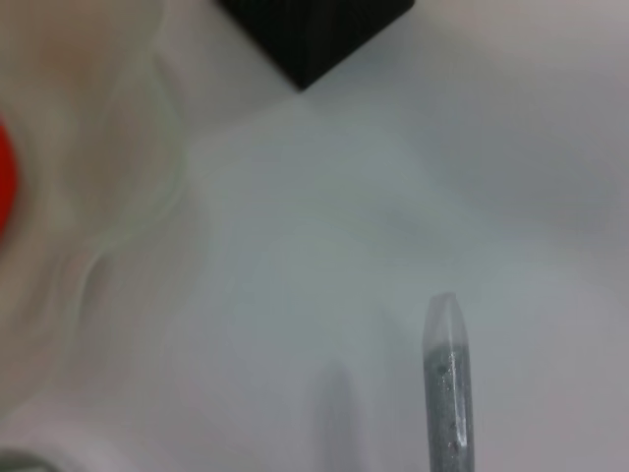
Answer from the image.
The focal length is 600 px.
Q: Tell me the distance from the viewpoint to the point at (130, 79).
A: Maybe 0.259 m.
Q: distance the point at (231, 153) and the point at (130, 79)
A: 0.054 m
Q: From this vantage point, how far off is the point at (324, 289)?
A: It's about 0.240 m away.
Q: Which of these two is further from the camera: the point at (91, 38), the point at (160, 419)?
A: The point at (91, 38).
